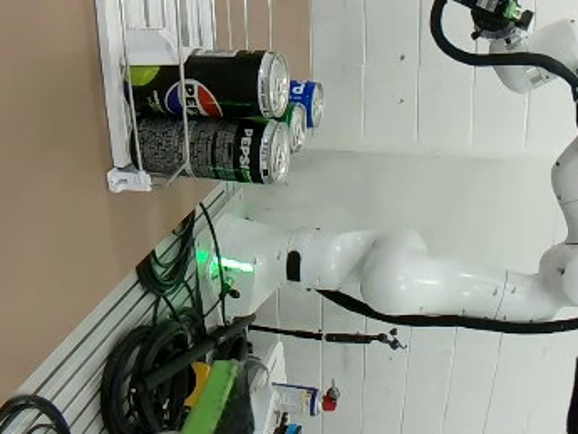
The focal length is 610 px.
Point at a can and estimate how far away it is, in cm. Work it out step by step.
Pixel: (228, 81)
Edge pixels: (129, 83), (289, 83)
Size in the image = 289 - 129 = 160 px
Physical size: about 13.5 cm
Distance from the camera = focal length * physical size / size in the image = 610 * 13.5 / 160 = 51.5 cm
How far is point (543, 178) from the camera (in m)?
1.900
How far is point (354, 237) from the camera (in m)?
1.080
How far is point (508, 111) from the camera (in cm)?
191.7
